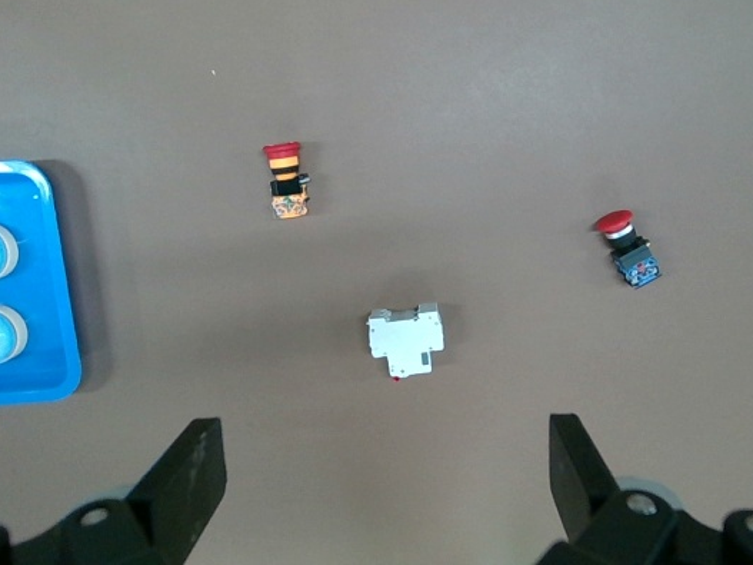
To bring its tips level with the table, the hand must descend 44 cm.
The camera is 59 cm above the table.
